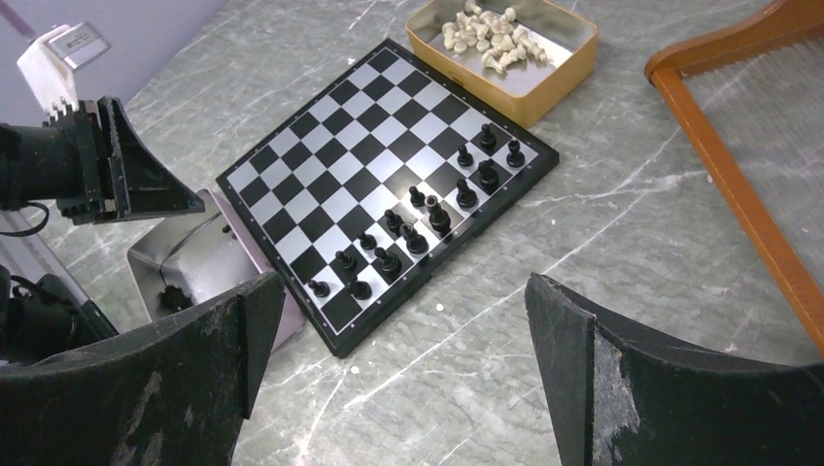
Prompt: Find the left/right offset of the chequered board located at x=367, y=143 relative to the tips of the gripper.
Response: About 53 mm to the left, I think.

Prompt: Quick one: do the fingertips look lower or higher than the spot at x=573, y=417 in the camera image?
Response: In the camera image, the fingertips appear higher than the spot at x=573, y=417.

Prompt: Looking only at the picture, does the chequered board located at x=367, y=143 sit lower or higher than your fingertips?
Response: The chequered board located at x=367, y=143 is higher in the picture.

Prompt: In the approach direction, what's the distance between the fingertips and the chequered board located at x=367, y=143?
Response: I'd say 296 mm.

